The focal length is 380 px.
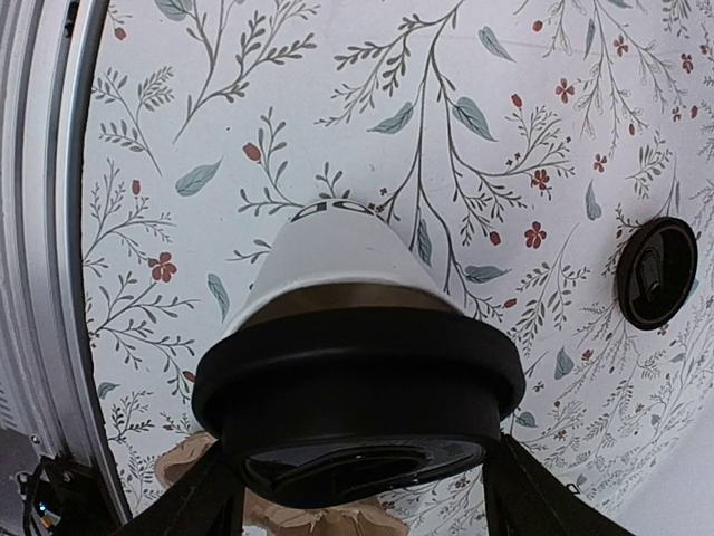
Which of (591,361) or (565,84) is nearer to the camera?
(565,84)

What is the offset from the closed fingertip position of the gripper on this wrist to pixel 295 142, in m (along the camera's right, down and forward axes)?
(-0.034, -0.115, 0.093)

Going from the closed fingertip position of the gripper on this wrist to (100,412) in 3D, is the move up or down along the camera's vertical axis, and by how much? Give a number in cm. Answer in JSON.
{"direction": "down", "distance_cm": 6.4}

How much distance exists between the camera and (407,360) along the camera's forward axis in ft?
0.224

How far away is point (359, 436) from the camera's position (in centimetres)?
6.2

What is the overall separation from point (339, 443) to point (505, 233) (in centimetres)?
19.0

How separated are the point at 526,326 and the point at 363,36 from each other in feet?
0.695

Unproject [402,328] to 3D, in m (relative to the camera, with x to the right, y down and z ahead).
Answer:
(0.008, 0.012, 0.069)

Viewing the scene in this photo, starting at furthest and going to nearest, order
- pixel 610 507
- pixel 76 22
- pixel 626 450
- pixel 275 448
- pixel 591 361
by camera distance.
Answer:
pixel 610 507 > pixel 626 450 > pixel 591 361 > pixel 76 22 > pixel 275 448

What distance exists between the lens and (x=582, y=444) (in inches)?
12.70

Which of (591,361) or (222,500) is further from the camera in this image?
(591,361)

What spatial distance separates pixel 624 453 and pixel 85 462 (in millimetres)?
596

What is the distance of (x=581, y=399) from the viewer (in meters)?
0.291

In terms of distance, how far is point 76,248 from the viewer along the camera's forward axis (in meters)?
0.191

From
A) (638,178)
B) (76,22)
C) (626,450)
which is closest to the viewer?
(76,22)

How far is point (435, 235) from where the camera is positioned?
0.215 metres

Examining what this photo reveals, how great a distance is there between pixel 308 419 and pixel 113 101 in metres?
0.197

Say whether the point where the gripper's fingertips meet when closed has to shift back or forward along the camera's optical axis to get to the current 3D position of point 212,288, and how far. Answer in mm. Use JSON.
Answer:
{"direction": "forward", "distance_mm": 118}

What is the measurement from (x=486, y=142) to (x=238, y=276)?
0.160 meters

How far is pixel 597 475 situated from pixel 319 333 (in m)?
0.490

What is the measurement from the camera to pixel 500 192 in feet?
0.687

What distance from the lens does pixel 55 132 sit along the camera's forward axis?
0.163 metres

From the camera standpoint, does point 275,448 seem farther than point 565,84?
No

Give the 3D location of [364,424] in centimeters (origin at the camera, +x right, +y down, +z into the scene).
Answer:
(0.1, 2.8, 6.2)

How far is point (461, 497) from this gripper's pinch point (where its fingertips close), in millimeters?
310

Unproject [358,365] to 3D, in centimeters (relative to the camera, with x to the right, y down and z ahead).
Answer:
(0.0, 1.8, 6.8)

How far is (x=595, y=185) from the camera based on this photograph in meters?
0.214
